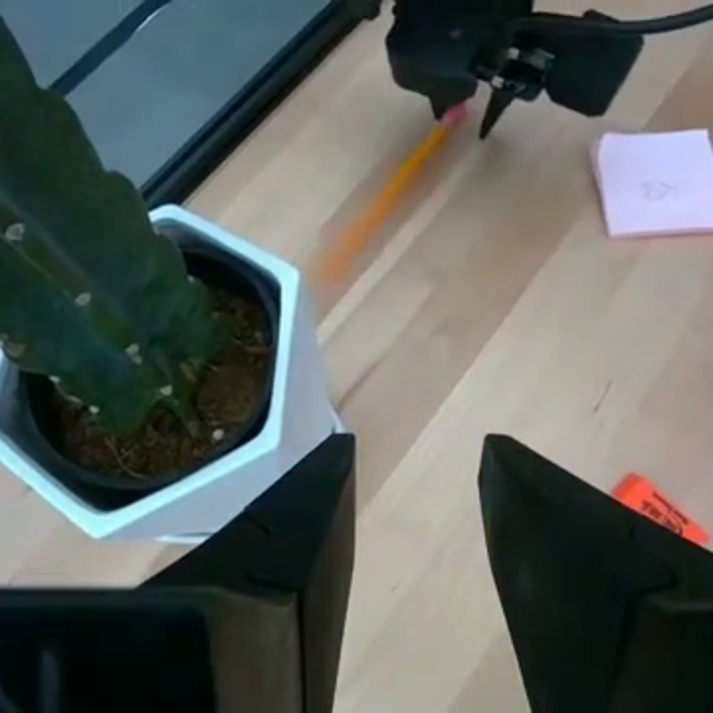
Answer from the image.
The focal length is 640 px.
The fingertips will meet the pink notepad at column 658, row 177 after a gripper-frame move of 7.5 inches to the right, 1.0 inches up and 13.7 inches forward.
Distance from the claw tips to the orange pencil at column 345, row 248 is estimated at 13.4 inches.
